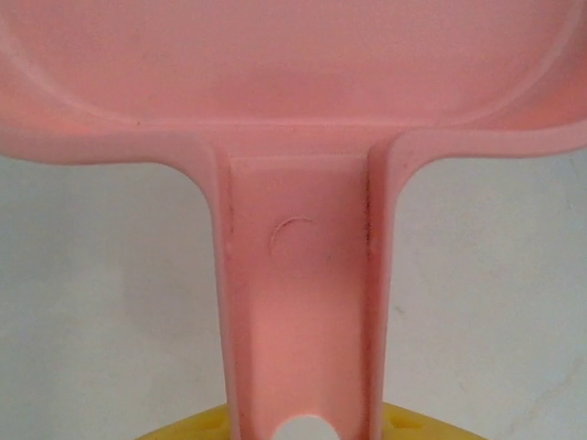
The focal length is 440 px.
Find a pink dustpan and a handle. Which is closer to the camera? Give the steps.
Pink dustpan: pixel (299, 109), depth ≈ 9.3 cm
Handle: pixel (302, 243), depth ≈ 6.9 cm
Comparison: 6.9 < 9.3
Answer: handle
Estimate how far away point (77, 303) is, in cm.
18.2
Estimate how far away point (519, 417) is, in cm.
21.5
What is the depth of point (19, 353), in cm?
17.2
